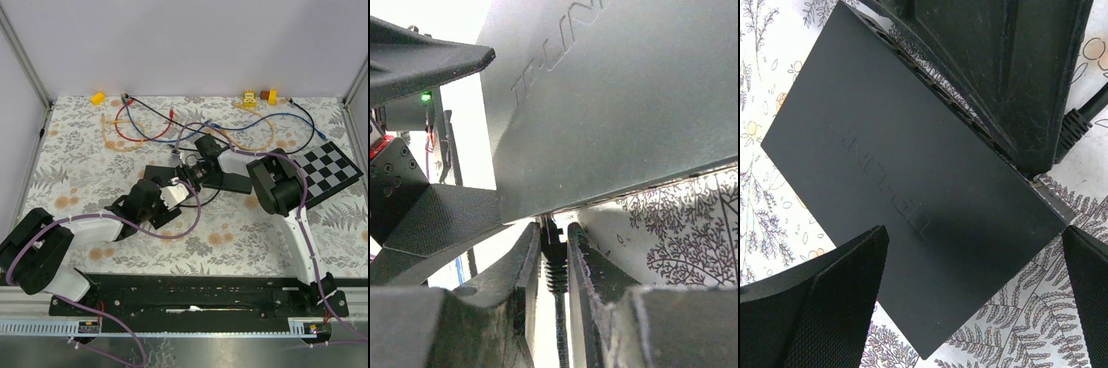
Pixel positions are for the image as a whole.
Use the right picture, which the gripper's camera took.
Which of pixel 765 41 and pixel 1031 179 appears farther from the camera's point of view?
pixel 765 41

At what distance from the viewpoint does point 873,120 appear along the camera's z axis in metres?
0.170

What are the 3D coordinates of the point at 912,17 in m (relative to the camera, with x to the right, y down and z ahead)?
(-0.003, -0.056, 0.114)

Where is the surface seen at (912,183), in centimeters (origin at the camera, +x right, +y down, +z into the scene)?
(-0.4, 0.0, 15.8)

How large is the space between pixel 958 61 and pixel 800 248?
183 millimetres

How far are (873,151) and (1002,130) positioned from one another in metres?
0.072

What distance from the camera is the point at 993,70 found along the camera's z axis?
11.4 cm

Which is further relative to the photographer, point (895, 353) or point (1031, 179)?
point (895, 353)

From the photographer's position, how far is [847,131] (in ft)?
0.591

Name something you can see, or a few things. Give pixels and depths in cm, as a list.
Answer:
- plug (1071, 130): 12.2 cm

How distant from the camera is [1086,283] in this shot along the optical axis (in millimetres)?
110

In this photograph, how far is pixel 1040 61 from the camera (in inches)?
4.17

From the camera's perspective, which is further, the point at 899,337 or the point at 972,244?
the point at 899,337

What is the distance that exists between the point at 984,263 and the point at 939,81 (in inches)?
3.77

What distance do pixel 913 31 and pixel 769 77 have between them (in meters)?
0.175

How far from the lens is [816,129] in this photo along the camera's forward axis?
0.631ft

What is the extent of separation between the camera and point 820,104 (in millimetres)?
189

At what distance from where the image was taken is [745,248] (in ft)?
0.919
